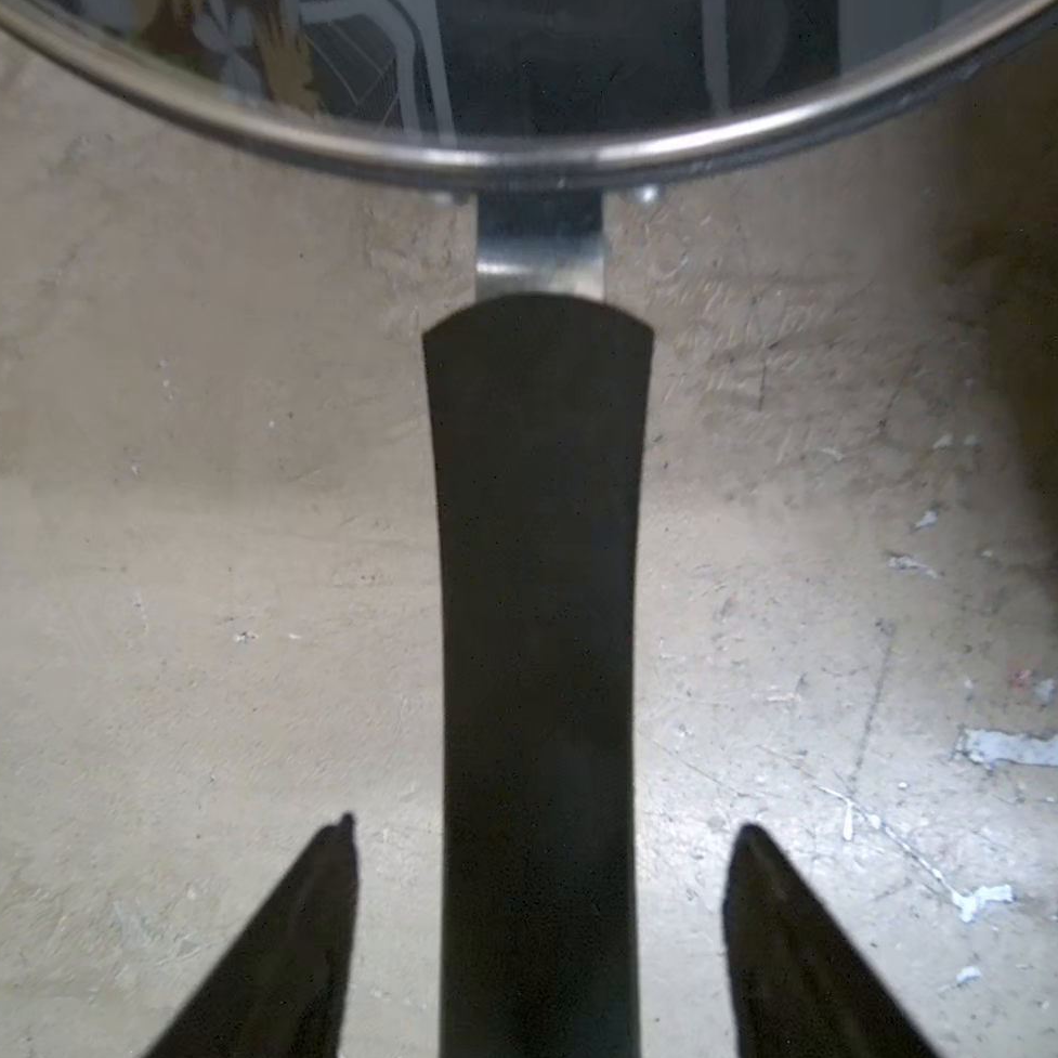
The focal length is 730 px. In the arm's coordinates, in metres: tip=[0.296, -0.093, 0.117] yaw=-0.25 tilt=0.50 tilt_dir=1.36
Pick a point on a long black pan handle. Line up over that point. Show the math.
Long black pan handle: pixel (541, 552)
Going straight down, the gripper lands at: (550, 844)
Offset right in the image ≈ -0.001 m
Offset up in the image ≈ 0.038 m
Image right, in the arm's axes = (cos(yaw), sin(yaw)) = (cos(-0.25), sin(-0.25)) = (0.969, -0.247)
Image up, in the arm's axes = (-sin(yaw), cos(yaw)) = (0.247, 0.969)
Move = offset right × image right + offset up × image up = -0.001 × (0.969, -0.247) + 0.038 × (0.247, 0.969) = (0.008, 0.037) m
Goal = tip + move = (0.296, -0.093) + (0.008, 0.037) = (0.304, -0.056) m
Length of the move = √(0.008² + 0.037²) = 0.038 m
Already lined up (within 0.02 m)? 0.038 ≥ 0.02, so no
